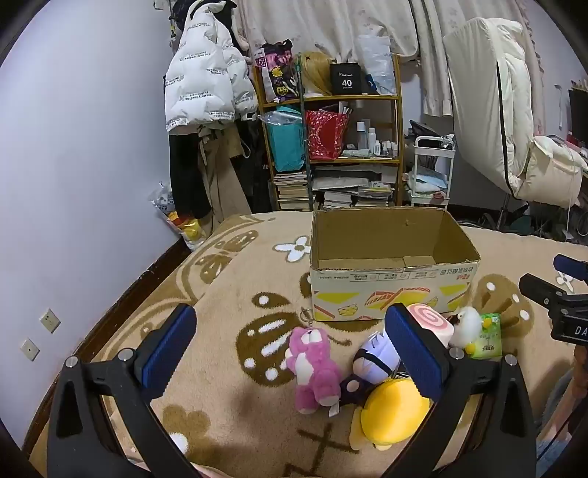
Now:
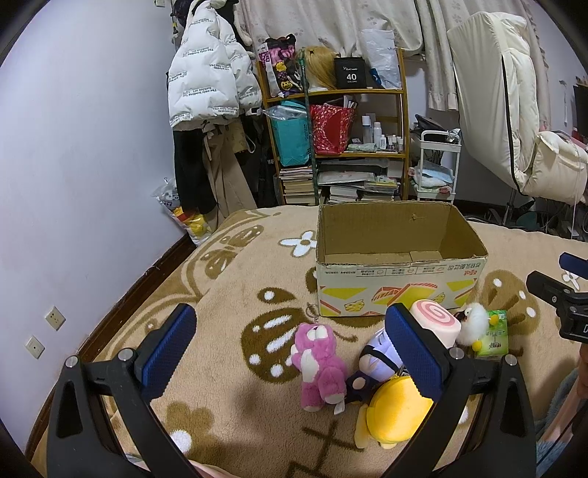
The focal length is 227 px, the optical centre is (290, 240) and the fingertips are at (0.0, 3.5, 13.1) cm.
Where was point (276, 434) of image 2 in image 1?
[271, 436]
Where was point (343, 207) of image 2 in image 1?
[337, 213]
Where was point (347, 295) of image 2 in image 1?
[340, 299]
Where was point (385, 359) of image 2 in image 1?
[379, 362]
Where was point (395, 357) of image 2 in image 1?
[390, 359]
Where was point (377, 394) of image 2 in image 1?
[372, 396]
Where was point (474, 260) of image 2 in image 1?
[466, 264]
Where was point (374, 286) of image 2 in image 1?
[367, 291]
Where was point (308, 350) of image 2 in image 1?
[302, 353]
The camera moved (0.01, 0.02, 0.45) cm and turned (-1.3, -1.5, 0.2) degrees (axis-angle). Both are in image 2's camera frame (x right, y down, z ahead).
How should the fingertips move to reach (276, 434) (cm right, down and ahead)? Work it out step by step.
Same point in image 1: (271, 436)
Lens distortion: too large to triangulate
Depth by eye ≈ 19.0 cm
Right of the camera ≈ -1.7 cm
Down from the camera ≈ 22.5 cm
Offset = (right, down, depth) − fingertips = (-1.7, 22.5, 19.0) − (0.0, 3.5, 13.1) = (-1.7, 19.0, 5.9) cm
Between the fingers? no
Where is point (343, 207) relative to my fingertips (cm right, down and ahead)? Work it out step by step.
Same point in image 1: (337, 213)
Lens distortion: small
With the camera's turn undone = (337, 213) rotated by (1.3, 1.5, -0.2) degrees = (343, 207)
Shift in x = 343 − 343 = 0 px, too small to triangulate
Depth by eye ≈ 36.2 cm
Right of the camera ≈ 8.7 cm
Down from the camera ≈ -5.3 cm
Offset = (right, down, depth) − fingertips = (8.7, -5.3, 36.2) − (0.0, 3.5, 13.1) = (8.7, -8.8, 23.1) cm
Between the fingers? no
